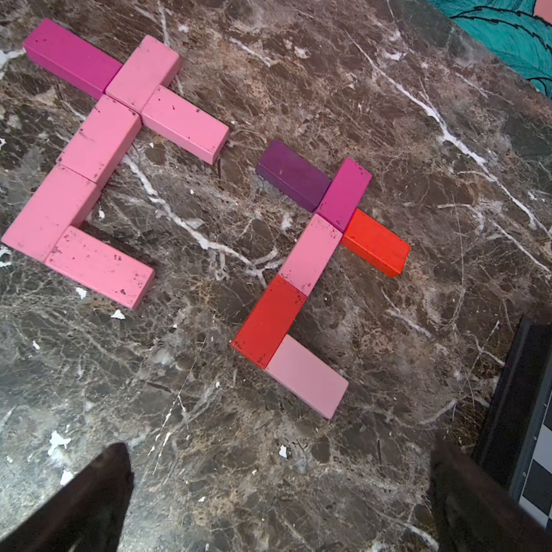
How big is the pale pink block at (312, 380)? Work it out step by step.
Real size ~ 6.0 cm
Opposite edges: (275, 351), (339, 402)
Size in the image = sqrt((339 - 275)**2 + (402 - 351)**2) = 82 px
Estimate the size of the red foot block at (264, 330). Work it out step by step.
Real size ~ 6.0 cm
Opposite edges: (247, 357), (293, 286)
Size in the image = sqrt((293 - 247)**2 + (357 - 286)**2) = 85 px
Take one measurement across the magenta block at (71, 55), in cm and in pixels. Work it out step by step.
Real size ~ 3.1 cm
Opposite edges: (59, 76), (81, 39)
Size in the image = sqrt((81 - 59)**2 + (76 - 39)**2) = 43 px
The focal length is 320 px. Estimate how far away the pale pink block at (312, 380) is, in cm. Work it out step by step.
Depth = focal length * real size / size in the image = 320 * 6.0 / 82 = 23.4 cm
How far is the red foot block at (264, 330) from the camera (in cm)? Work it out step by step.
Depth = focal length * real size / size in the image = 320 * 6.0 / 85 = 22.6 cm
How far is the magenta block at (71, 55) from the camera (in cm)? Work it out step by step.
Depth = focal length * real size / size in the image = 320 * 3.1 / 43 = 23.1 cm
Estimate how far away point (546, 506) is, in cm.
24.4
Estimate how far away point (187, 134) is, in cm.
24.8
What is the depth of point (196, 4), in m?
0.289
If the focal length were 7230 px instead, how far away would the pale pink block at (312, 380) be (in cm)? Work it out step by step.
Depth = focal length * real size / size in the image = 7230 * 6.0 / 82 = 529.0 cm
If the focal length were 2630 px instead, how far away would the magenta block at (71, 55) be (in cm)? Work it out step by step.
Depth = focal length * real size / size in the image = 2630 * 3.1 / 43 = 189.6 cm
